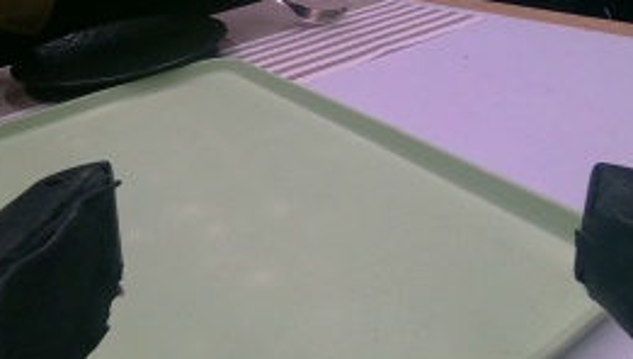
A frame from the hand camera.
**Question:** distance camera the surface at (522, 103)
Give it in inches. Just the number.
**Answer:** 14.0

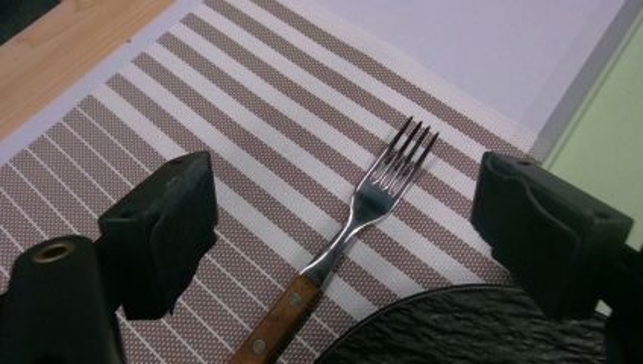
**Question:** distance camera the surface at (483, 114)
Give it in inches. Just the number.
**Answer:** 8.1

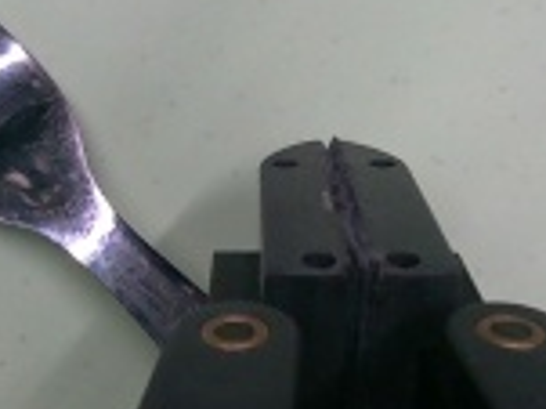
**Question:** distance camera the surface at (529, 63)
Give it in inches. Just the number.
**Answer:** 4.9

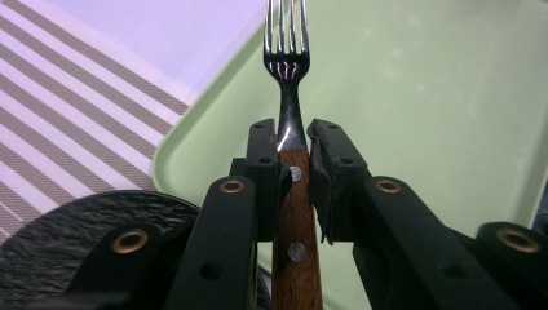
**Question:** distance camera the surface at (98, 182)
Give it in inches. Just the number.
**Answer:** 8.8

